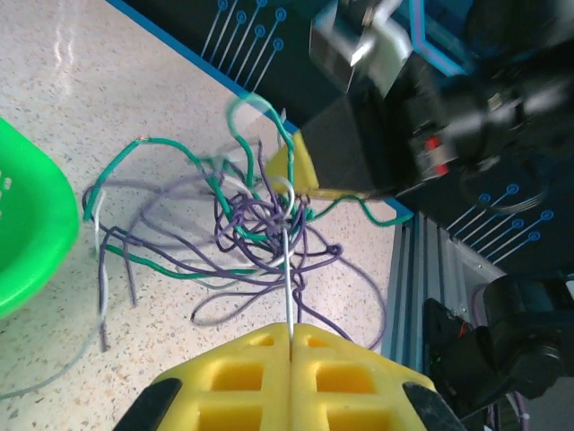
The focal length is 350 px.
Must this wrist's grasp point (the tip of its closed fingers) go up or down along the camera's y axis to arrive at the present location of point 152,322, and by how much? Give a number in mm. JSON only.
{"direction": "down", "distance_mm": 46}

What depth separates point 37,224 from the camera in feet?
0.554

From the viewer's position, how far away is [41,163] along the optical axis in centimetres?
18.4

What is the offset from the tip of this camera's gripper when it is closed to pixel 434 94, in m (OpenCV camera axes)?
(0.074, -0.095, 0.083)

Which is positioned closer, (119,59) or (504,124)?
(504,124)

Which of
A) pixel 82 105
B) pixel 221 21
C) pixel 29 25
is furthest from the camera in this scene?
pixel 221 21

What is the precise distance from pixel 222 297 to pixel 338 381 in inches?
9.65

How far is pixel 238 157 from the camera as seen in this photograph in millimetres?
454

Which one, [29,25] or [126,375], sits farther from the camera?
[29,25]

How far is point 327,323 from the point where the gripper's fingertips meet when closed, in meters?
0.263

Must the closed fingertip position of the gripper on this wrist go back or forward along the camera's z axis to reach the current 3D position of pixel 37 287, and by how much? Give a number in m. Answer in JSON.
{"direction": "forward", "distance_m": 0.057}

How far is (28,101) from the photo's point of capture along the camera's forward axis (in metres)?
0.338

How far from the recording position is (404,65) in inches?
7.21

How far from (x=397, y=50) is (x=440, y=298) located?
37.8cm

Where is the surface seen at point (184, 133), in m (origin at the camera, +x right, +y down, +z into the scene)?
(-0.126, -0.100, 0.429)

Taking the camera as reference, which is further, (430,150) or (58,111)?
(58,111)

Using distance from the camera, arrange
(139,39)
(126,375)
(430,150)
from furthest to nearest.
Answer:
1. (139,39)
2. (126,375)
3. (430,150)

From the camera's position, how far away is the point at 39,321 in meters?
0.223

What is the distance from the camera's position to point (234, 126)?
1.603ft

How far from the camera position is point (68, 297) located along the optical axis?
9.49 inches

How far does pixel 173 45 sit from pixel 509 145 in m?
0.556

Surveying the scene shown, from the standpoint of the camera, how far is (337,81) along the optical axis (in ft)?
0.792

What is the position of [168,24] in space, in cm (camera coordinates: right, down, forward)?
(-20.7, -33.1, 60.2)

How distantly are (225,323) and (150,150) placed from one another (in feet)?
0.684

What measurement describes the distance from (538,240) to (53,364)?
2.225 feet

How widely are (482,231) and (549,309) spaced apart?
1.142ft

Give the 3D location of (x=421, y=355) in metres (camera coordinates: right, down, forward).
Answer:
(0.148, 0.154, 0.382)
